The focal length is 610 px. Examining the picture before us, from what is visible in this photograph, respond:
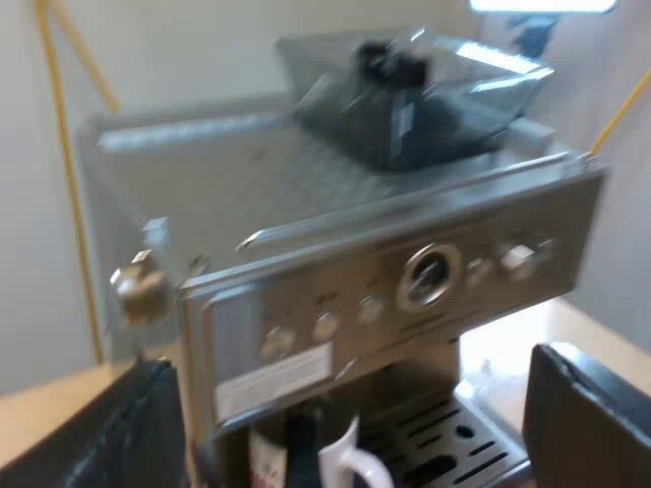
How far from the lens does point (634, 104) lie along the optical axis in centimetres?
128.0

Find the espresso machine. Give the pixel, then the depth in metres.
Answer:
[387,275], 0.355 metres

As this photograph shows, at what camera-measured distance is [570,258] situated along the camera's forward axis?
44.9 cm

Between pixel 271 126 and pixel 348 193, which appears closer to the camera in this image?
pixel 348 193

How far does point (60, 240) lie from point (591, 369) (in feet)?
3.62

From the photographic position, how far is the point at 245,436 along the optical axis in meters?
0.49

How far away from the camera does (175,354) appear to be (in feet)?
1.07

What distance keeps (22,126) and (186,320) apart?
0.82 meters

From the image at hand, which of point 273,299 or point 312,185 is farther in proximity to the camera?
point 312,185

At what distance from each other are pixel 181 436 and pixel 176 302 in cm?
18.5

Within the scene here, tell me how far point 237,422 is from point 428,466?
0.859 ft

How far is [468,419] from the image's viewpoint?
590 mm

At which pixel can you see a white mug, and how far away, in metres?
(351, 463), 0.440 metres

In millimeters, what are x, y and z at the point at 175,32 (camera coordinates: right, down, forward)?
(-256, -368, 1004)

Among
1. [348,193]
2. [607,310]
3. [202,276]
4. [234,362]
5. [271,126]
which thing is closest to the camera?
[202,276]

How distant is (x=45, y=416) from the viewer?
2.162ft

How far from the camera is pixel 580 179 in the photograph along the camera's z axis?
41.6cm

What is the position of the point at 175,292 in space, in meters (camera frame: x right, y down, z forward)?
(-0.076, 0.016, 0.295)

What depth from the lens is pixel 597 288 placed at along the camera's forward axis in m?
1.54
